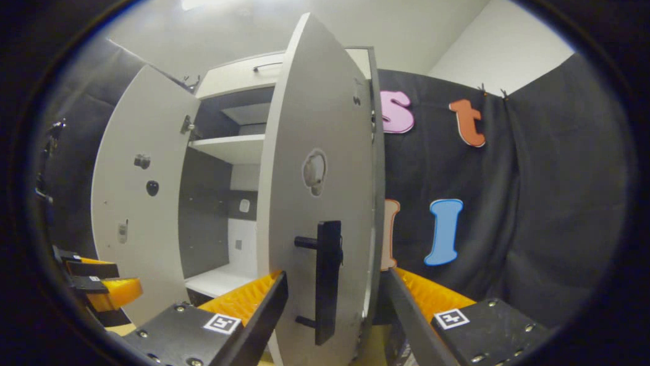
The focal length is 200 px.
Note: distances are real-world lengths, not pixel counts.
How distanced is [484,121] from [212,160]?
1.112 m

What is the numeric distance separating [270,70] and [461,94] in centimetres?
83.6

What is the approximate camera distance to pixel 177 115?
380mm

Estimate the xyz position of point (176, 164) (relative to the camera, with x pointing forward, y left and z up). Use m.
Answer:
(0.405, 0.384, 0.057)

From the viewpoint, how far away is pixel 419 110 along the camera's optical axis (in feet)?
2.296

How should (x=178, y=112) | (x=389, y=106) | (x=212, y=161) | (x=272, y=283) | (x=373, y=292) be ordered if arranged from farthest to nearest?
(x=389, y=106) → (x=212, y=161) → (x=178, y=112) → (x=373, y=292) → (x=272, y=283)

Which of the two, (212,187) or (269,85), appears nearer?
(269,85)

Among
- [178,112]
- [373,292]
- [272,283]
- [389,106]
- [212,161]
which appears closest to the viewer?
[272,283]

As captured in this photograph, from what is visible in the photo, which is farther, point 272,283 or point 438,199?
point 438,199

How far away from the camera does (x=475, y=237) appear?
0.586 metres

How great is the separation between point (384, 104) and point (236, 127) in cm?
58.6

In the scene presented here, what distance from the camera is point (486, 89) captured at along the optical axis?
695 mm

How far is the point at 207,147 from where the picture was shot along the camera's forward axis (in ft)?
1.556

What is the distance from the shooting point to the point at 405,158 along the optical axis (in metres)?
0.680

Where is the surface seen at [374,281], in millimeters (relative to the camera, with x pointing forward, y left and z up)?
(312, -90, -204)

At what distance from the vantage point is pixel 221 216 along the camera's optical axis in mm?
630

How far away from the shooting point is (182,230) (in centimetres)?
42.9

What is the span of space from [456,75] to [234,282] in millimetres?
1935

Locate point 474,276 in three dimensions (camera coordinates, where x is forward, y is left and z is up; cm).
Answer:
(56.6, -62.2, -43.7)

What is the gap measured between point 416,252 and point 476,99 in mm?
851

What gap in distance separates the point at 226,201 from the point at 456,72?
5.895 ft

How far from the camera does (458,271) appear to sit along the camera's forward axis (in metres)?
0.584

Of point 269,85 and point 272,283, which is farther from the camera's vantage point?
point 269,85
